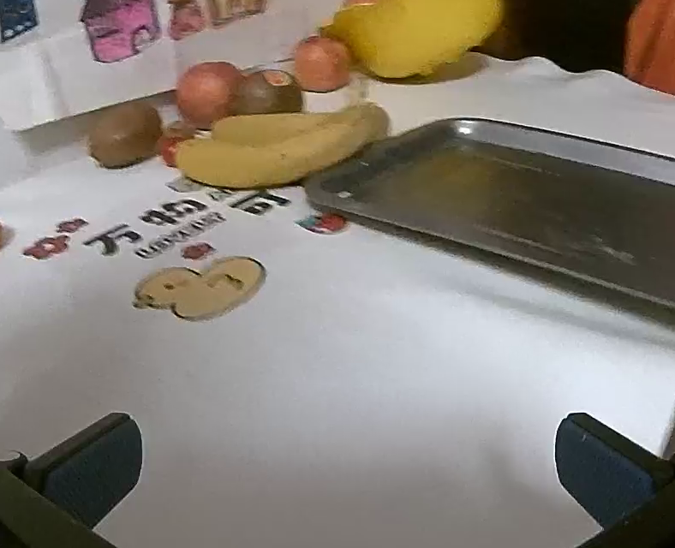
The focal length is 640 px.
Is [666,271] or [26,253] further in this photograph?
[26,253]

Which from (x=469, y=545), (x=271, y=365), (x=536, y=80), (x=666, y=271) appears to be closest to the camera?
(x=469, y=545)

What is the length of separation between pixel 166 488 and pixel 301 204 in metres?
0.238

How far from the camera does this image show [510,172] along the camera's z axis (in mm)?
440

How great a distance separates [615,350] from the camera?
0.866 ft

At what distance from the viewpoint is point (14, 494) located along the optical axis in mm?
74

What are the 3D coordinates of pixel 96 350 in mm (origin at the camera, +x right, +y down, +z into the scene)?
(-115, 37, 289)

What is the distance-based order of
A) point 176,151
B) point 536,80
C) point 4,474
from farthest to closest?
point 536,80 → point 176,151 → point 4,474

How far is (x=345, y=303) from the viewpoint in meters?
0.315

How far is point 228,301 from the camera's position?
32.1 cm

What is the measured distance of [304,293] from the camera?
0.324 m

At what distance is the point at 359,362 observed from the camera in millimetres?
275

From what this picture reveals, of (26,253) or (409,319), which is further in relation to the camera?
(26,253)

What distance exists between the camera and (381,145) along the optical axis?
46.7cm

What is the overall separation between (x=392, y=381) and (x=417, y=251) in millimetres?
110

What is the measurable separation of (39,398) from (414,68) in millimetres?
516

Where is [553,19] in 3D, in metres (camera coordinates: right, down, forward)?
(0.327, -0.386, 0.881)

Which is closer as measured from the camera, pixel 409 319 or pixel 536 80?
pixel 409 319

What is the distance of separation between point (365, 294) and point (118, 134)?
0.901 feet

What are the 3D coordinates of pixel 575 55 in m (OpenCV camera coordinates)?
(0.382, -0.352, 0.940)

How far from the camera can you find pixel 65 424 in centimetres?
24.7

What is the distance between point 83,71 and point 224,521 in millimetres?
427

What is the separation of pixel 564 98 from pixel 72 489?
619 millimetres
